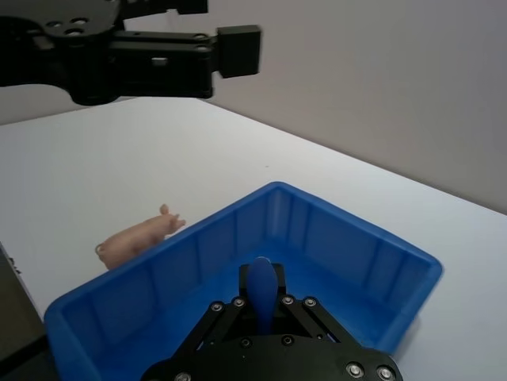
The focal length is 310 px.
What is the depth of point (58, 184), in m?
0.467
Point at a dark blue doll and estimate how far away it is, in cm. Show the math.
Pixel: (262, 287)
Opposite edges: (247, 295), (277, 295)
Span in the image = 277 - 247 = 30 px
Actual span ~ 1.4 cm
Depth = focal length * actual span / span in the image = 310 * 1.4 / 30 = 14.5 cm
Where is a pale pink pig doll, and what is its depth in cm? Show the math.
Pixel: (138, 236)
Opposite edges: (101, 260), (177, 214)
Span in the image = sqrt((177 - 101)**2 + (260 - 214)**2) = 89 px
Actual span ~ 8.4 cm
Depth = focal length * actual span / span in the image = 310 * 8.4 / 89 = 29.3 cm
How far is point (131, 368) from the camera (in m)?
0.243
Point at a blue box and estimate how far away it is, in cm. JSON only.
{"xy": [359, 232], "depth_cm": 28.3}
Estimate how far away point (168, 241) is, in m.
0.262
